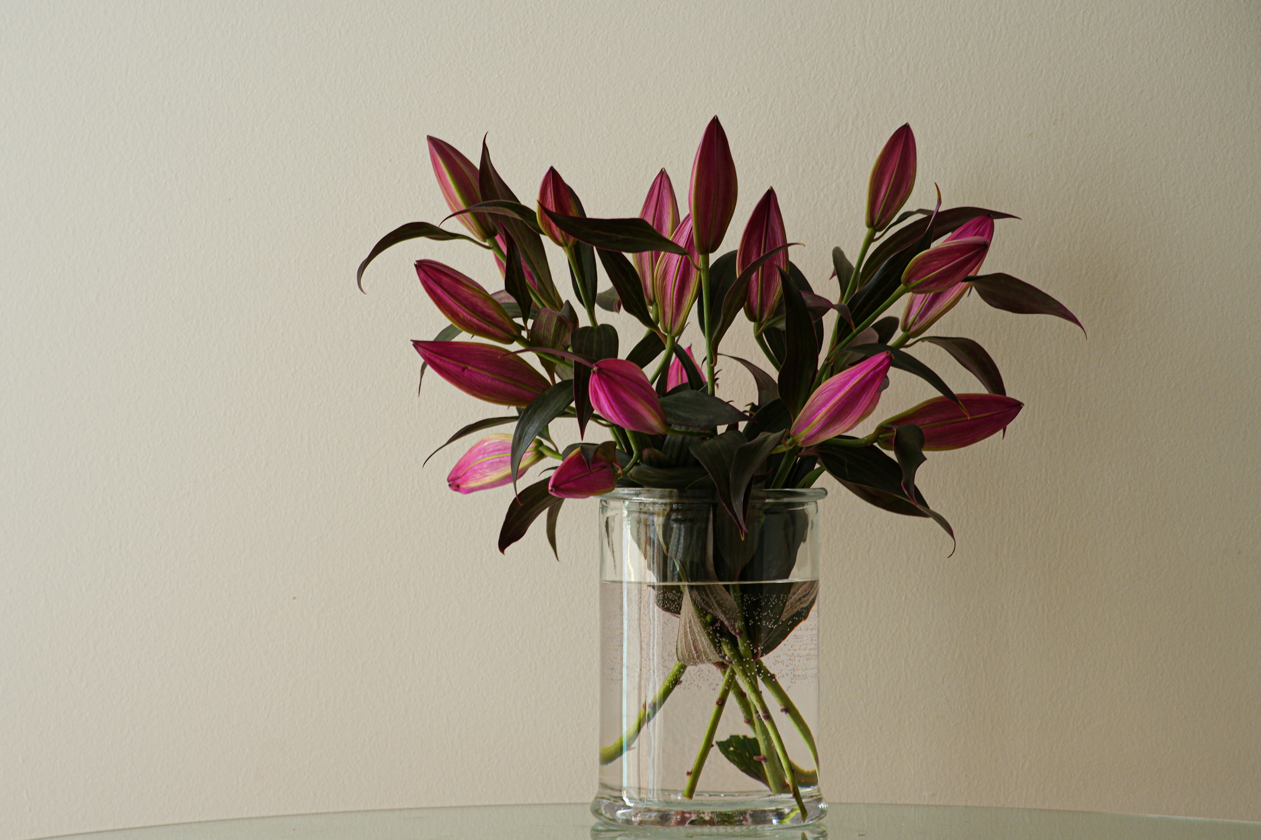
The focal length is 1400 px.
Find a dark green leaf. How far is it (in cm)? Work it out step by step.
Position in the image: (918, 232)
Opposite edges: (863, 263), (1009, 213)
Span in pixels = sqrt((1009 - 863)**2 + (263 - 213)**2) = 154 px
Real span ~ 10.5 cm
Depth = focal length * real span / span in pixels = 1400 * 10.5 / 154 = 95.5 cm
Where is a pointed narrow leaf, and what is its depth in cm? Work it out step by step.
Position in the image: (797, 348)
Opposite edges: (788, 272), (796, 414)
Span in pixels = sqrt((796 - 788)**2 + (414 - 272)**2) = 142 px
Real span ~ 8.5 cm
Depth = focal length * real span / span in pixels = 1400 * 8.5 / 142 = 83.8 cm
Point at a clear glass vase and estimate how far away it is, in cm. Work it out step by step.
Position in the image: (707, 660)
Opposite edges: (707, 494), (710, 824)
Span in pixels = sqrt((710 - 707)**2 + (824 - 494)**2) = 330 px
Real span ~ 20.7 cm
Depth = focal length * real span / span in pixels = 1400 * 20.7 / 330 = 87.8 cm
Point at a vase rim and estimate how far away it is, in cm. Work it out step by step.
Position in the image: (710, 495)
Opposite edges: (599, 498), (826, 493)
Span in pixels = sqrt((826 - 599)**2 + (498 - 493)**2) = 227 px
Real span ~ 14.2 cm
Depth = focal length * real span / span in pixels = 1400 * 14.2 / 227 = 87.6 cm
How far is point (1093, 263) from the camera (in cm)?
113.2
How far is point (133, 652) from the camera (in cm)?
116.9
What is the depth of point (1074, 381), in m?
1.129
